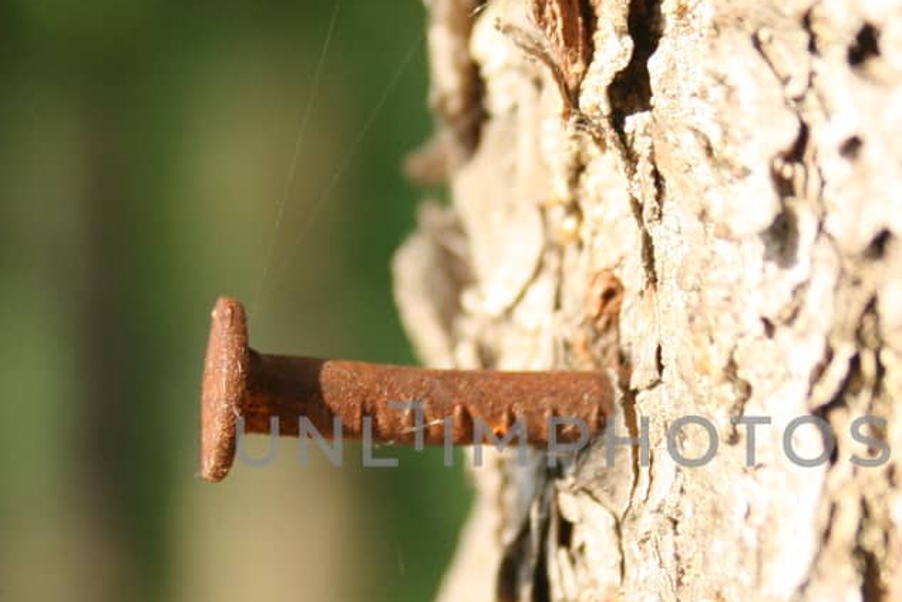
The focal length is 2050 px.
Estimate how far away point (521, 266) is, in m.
0.133
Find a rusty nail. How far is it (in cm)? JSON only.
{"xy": [376, 393], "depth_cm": 11.2}
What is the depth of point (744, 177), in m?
0.101
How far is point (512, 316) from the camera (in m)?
0.135
